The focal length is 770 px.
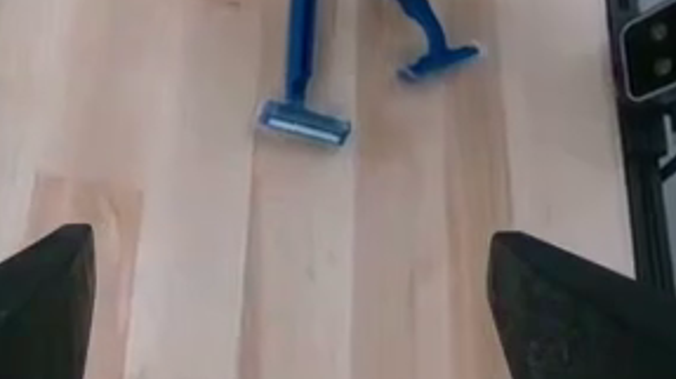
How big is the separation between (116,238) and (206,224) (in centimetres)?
3.7

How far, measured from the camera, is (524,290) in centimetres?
10.2

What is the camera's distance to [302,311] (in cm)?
31.3

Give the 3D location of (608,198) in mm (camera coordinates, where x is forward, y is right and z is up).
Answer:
(384, 126, -3)

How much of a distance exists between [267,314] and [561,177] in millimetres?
160

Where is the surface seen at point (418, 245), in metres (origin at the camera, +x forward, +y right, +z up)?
(0.340, 0.033, -0.024)

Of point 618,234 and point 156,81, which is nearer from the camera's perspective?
point 156,81

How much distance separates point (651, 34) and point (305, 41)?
0.553 ft

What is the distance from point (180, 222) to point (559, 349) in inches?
8.91

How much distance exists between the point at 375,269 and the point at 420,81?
0.305ft

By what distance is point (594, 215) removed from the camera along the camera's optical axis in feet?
1.24

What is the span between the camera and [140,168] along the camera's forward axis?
0.30m

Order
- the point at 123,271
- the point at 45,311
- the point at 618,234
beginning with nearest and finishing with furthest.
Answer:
the point at 45,311, the point at 123,271, the point at 618,234

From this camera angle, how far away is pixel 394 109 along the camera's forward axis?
35.3cm

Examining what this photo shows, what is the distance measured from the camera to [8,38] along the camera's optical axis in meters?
0.29

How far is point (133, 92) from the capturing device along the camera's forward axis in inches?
12.14

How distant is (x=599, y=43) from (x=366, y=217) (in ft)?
0.55

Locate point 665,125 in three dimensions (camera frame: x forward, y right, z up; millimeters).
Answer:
(397, 157, 32)

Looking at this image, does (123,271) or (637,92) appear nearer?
(123,271)

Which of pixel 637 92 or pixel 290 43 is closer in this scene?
pixel 290 43

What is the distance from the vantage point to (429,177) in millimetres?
351

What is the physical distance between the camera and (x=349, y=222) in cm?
33.1

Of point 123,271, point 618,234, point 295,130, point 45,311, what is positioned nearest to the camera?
point 45,311
